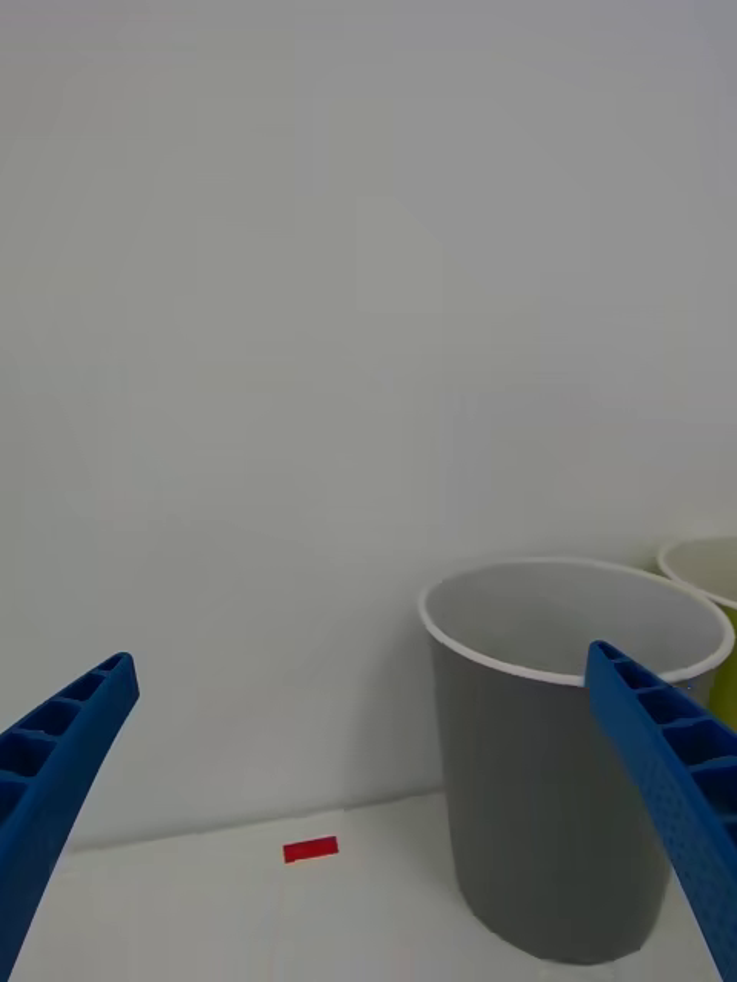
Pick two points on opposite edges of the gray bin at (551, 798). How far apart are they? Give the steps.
Real size ≈ 28.6 cm
Edges: (492, 930), (592, 562)
Size in the image = √((592 − 492)² + (930 − 562)²) = 381 px
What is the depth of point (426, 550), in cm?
51.6
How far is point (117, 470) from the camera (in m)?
0.449
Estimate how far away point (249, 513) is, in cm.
47.7
